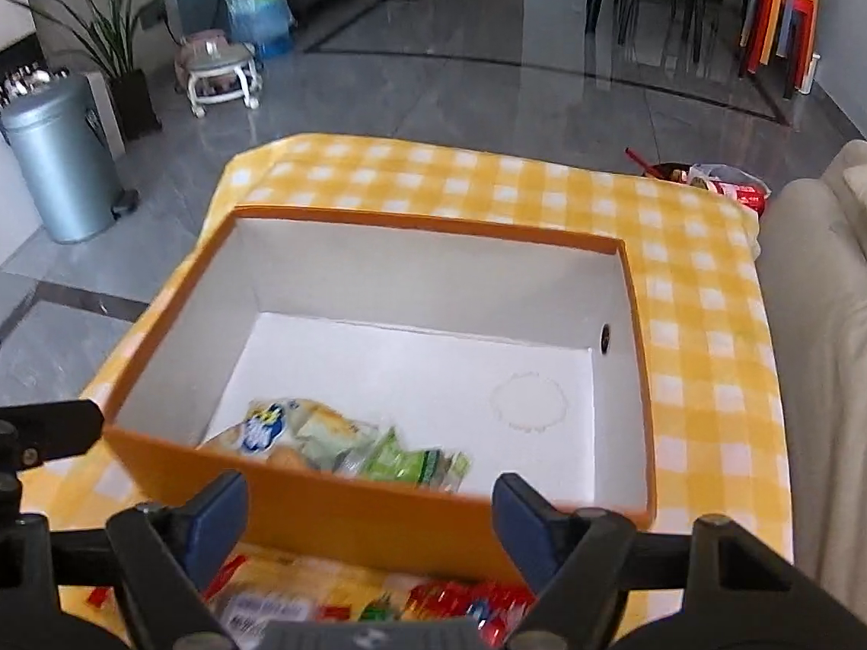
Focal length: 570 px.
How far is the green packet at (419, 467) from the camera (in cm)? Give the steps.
Actual span: about 6.0 cm
Endpoints: (371, 450), (460, 483)
Span in pixels = sqrt((460 - 371)^2 + (483 - 450)^2) = 95 px
Depth = focal length * actual span / span in pixels = 570 * 6.0 / 95 = 36.0 cm
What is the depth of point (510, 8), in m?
2.65
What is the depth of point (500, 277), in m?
0.41
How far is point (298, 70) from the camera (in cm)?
209.1
